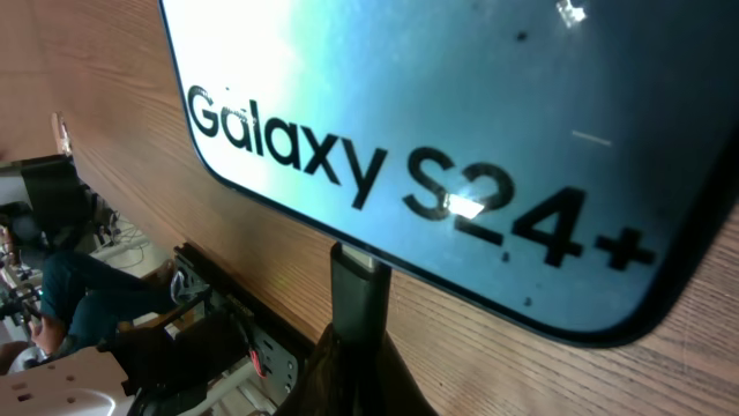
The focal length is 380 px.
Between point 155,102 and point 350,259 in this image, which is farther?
point 155,102

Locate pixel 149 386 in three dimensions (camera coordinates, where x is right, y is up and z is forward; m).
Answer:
(-0.184, -0.153, 0.316)

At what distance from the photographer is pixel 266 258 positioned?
40.6 centimetres

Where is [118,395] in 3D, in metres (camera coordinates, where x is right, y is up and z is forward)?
(-0.197, -0.151, 0.295)

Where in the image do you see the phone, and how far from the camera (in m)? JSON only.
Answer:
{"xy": [462, 126], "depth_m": 0.038}

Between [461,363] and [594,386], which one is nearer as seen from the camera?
[594,386]

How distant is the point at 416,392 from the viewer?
62mm

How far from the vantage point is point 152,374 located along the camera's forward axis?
32.5 cm

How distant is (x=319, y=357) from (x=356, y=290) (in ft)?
0.05

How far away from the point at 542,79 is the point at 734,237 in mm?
201

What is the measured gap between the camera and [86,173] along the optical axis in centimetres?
70.2

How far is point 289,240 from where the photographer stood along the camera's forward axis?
0.37 m

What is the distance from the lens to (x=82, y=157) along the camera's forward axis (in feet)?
2.26

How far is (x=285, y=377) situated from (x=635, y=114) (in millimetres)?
432

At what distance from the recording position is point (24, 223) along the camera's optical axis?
9.393 ft

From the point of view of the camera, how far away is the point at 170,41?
6.1cm

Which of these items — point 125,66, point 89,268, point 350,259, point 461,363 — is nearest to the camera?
point 350,259

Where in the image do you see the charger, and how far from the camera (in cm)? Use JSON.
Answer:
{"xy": [357, 295], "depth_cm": 7.8}

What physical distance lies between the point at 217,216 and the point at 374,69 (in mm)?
439
